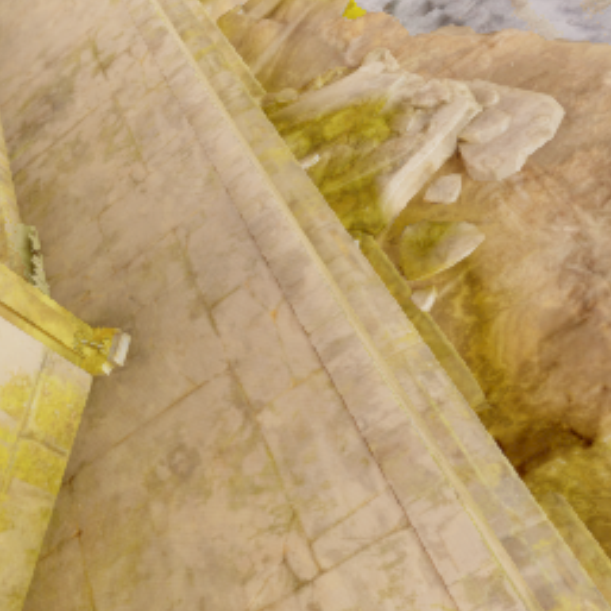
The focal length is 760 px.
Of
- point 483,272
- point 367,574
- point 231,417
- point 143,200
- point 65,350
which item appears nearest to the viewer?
point 367,574

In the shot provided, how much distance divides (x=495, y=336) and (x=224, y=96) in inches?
97.7

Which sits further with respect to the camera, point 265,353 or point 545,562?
point 265,353

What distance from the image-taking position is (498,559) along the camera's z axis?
2.66 metres

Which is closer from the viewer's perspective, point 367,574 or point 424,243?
point 367,574

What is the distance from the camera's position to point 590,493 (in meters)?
4.03

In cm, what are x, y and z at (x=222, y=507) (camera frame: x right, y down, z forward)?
(-37, 86, 324)

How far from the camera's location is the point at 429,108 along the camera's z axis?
5.73 m

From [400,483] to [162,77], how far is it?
135 inches

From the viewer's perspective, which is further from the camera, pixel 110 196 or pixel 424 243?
pixel 424 243

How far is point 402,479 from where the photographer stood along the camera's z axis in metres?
2.94

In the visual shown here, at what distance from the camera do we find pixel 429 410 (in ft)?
11.5

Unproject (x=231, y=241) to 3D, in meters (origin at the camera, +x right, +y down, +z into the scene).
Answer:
(-0.41, -0.34, 4.02)

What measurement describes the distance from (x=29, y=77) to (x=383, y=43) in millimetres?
3106

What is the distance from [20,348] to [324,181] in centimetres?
287

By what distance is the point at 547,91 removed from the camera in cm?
569

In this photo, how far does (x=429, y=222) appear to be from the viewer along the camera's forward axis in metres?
5.38

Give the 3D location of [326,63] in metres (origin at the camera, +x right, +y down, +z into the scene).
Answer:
(0.15, -2.21, 6.97)

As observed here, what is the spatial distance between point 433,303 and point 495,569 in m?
2.54

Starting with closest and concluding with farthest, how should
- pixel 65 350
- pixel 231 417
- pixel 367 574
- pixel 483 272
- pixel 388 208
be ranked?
pixel 367 574 → pixel 231 417 → pixel 65 350 → pixel 483 272 → pixel 388 208

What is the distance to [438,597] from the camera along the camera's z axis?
2683 mm

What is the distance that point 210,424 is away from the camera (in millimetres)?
3483

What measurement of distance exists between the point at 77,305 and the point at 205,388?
123cm
